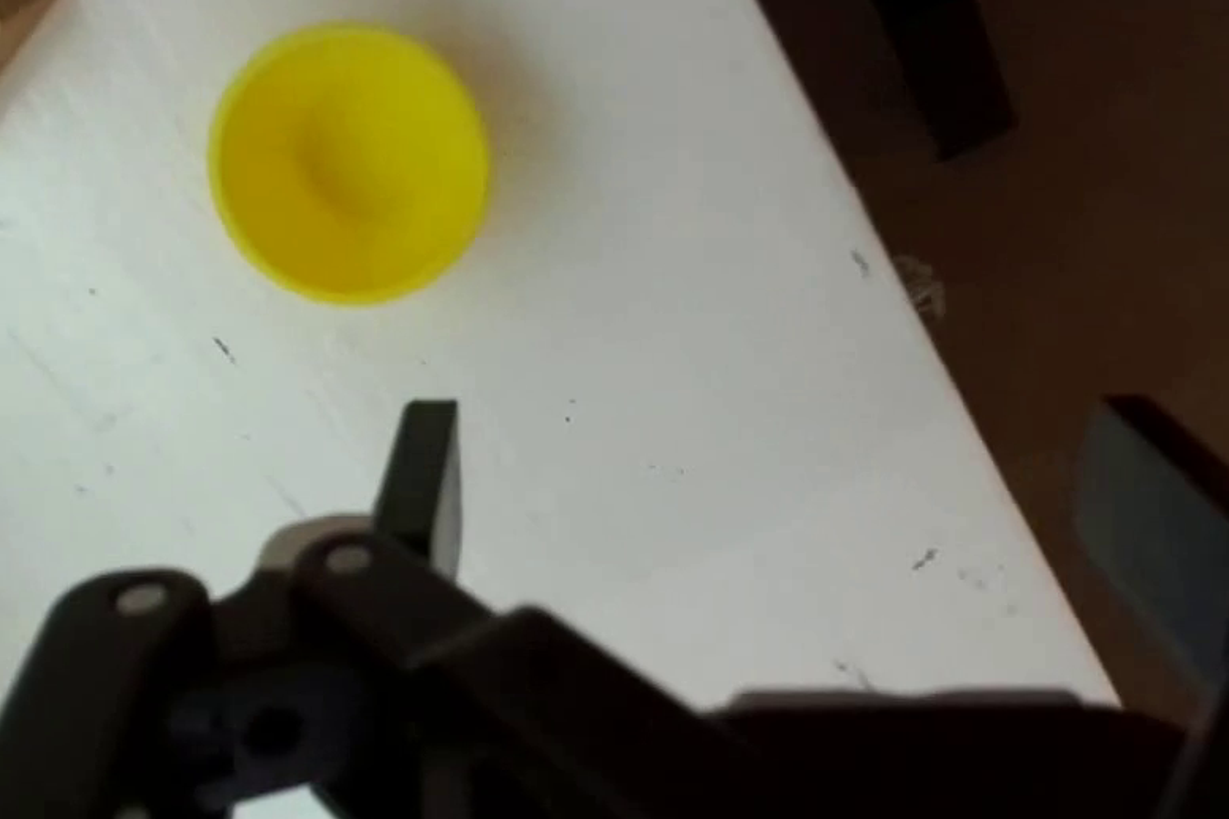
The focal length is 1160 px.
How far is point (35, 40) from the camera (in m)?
0.267
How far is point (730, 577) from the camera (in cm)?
30.5
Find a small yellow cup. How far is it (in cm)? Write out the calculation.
Position in the image: (350, 138)
Opposite edges: (209, 164), (490, 164)
Size in the image = 490 - 209 = 281 px
Actual size: about 5.9 cm
Depth = focal length * actual size / size in the image = 1160 * 5.9 / 281 = 24.4 cm
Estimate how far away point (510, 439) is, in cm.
29.3
